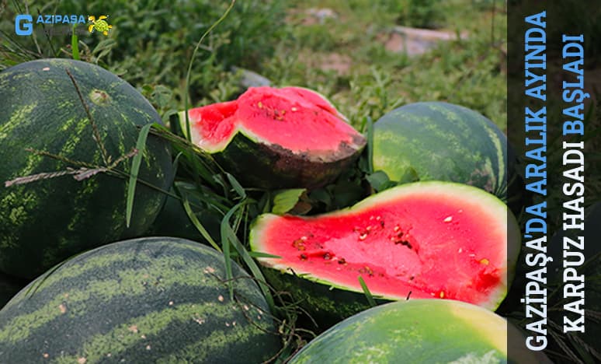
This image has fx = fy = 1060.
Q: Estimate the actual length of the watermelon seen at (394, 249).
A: 0.30m
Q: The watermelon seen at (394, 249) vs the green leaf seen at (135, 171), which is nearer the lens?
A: the green leaf
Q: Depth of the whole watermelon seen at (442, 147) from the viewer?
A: 1.43m
